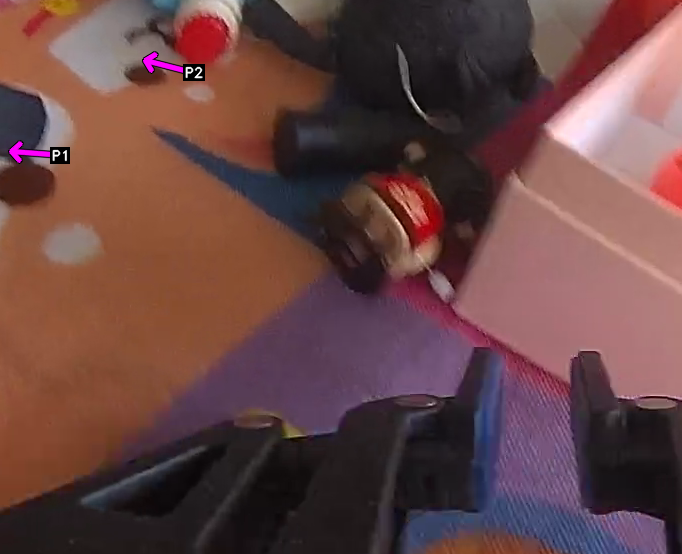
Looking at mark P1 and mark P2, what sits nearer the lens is mark P1.
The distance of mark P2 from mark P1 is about 120 mm.
